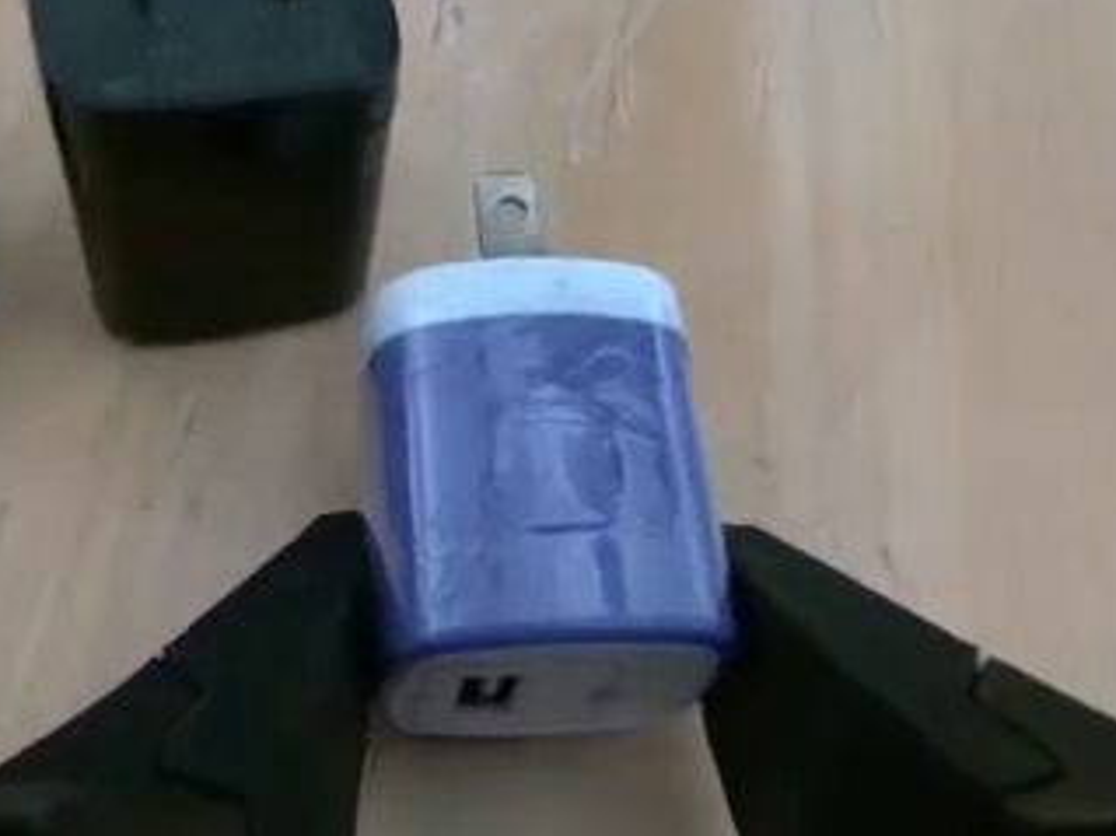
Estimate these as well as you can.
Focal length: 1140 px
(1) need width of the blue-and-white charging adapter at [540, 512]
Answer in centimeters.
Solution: 2.7
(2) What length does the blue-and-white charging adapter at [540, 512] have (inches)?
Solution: 2.2
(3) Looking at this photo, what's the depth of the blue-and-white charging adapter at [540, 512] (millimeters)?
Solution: 89
